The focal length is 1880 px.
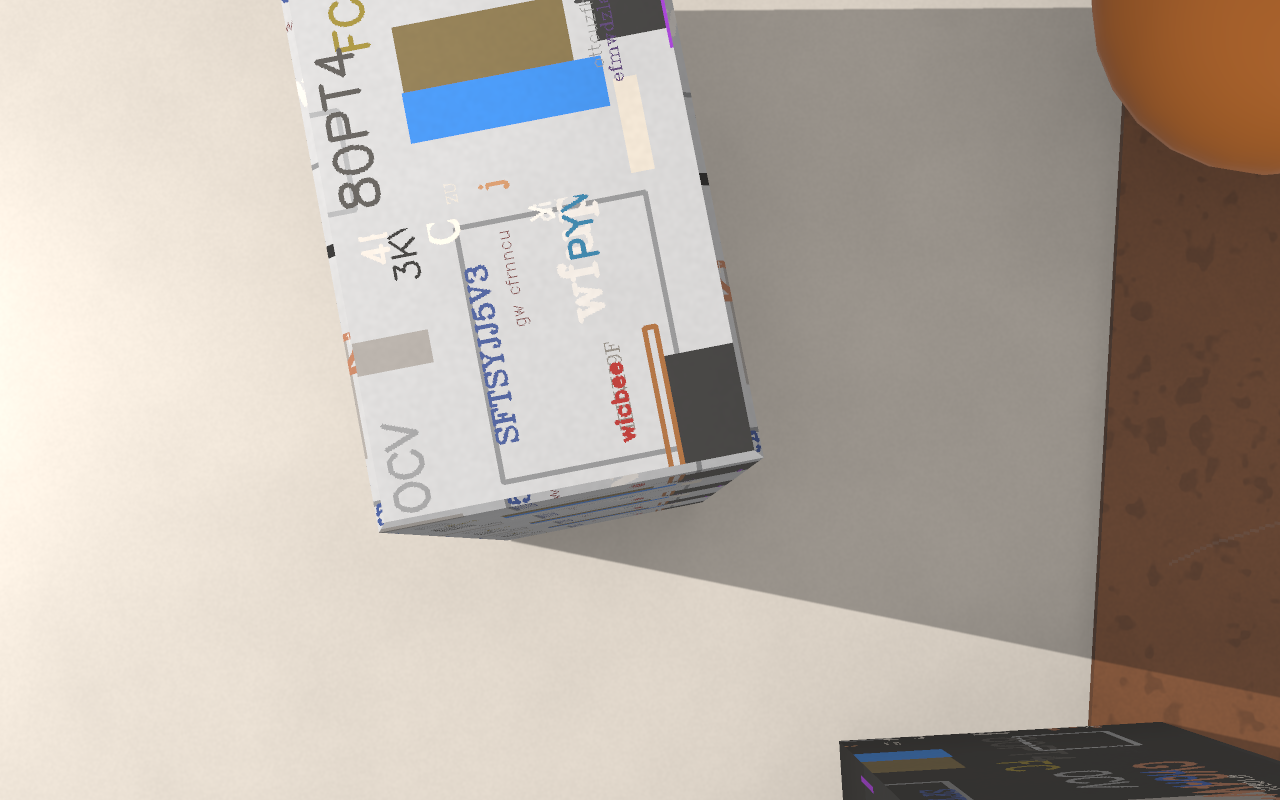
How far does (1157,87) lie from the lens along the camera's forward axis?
1.031ft

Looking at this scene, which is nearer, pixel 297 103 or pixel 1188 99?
pixel 1188 99

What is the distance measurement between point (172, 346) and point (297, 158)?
0.042 meters

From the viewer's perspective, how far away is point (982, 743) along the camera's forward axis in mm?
324

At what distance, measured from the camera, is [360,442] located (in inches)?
13.73

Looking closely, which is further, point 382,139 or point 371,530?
point 371,530

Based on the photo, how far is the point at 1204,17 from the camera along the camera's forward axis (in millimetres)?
302

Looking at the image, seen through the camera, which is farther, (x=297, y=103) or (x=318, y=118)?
(x=297, y=103)

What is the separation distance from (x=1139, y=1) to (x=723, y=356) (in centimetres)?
16.6

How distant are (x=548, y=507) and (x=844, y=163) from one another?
171 millimetres

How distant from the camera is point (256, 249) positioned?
13.84 inches

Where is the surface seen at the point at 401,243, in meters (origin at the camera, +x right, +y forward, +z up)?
(-0.022, 0.176, 0.015)

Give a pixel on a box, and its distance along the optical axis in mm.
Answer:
(522, 260), 176 mm

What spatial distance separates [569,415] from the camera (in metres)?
0.175

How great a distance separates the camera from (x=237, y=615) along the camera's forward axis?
1.136ft

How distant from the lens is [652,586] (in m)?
0.347

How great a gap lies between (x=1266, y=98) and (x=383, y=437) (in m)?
0.187

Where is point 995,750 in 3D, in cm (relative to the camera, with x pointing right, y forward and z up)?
(5.9, 31.2, -5.8)
